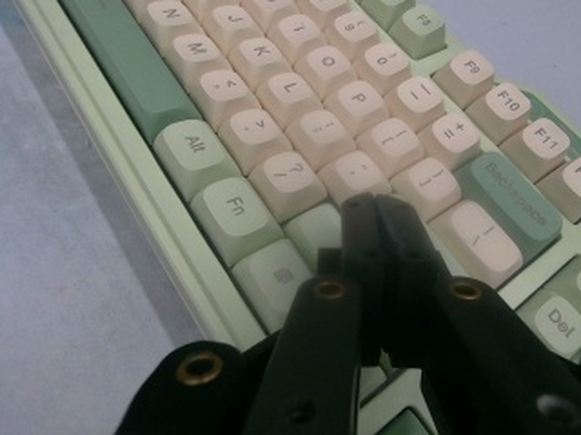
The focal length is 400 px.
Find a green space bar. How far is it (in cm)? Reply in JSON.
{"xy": [155, 98], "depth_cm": 11.8}
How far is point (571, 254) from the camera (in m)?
0.13
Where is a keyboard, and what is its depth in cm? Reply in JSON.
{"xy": [267, 107], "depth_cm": 12.9}
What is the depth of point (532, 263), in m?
0.12
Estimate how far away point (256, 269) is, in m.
0.10
